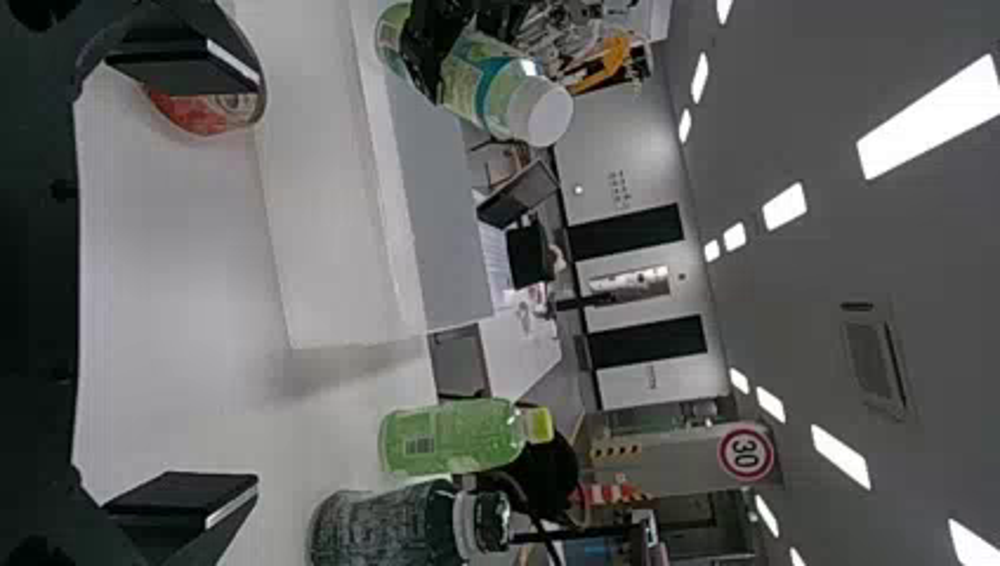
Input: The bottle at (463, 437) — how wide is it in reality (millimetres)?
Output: 62 millimetres
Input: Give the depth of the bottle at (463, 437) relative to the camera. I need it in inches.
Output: 17.7 inches
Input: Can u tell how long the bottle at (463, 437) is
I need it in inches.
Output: 6.2 inches
